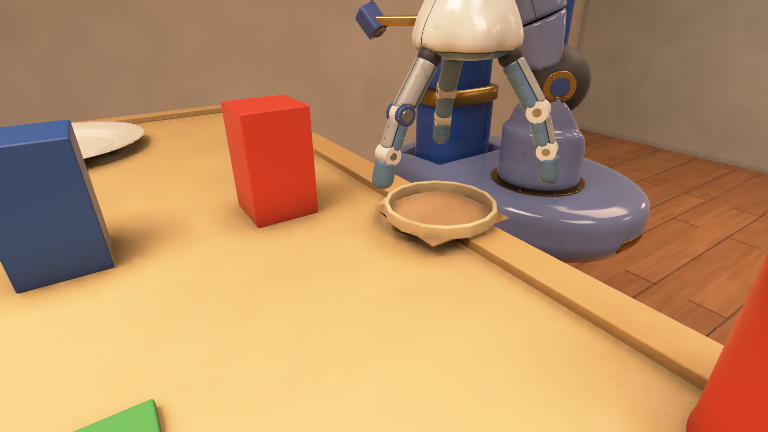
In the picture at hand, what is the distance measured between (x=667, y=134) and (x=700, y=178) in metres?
0.713

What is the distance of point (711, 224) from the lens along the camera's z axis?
7.847 feet

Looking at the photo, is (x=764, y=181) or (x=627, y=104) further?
(x=627, y=104)

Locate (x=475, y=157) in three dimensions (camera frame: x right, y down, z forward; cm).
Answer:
(18.9, -12.1, 86.9)

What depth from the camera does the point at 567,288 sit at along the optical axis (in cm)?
32.7

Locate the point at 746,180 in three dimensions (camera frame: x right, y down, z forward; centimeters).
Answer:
(256.8, -25.2, 297.9)

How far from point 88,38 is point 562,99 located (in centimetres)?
228.6

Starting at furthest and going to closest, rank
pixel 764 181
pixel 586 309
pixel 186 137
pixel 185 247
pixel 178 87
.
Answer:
pixel 764 181, pixel 178 87, pixel 186 137, pixel 185 247, pixel 586 309

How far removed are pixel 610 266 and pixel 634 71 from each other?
248.8 centimetres

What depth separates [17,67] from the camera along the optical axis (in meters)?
1.921

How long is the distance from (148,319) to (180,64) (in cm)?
234.5

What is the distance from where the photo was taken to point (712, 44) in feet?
10.380

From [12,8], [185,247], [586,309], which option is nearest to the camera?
[586,309]

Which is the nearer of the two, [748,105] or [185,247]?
[185,247]

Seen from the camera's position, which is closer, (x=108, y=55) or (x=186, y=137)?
(x=186, y=137)

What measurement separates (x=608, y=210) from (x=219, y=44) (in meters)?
2.312

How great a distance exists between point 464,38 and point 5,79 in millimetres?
2448

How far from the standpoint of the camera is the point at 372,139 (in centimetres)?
314.1

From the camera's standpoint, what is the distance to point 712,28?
3.140 m

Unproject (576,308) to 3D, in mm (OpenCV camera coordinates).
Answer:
(144, 69, 314)

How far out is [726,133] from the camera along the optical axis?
3.230 m

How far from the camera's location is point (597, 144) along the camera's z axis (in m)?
3.766

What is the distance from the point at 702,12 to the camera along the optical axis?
124.63 inches
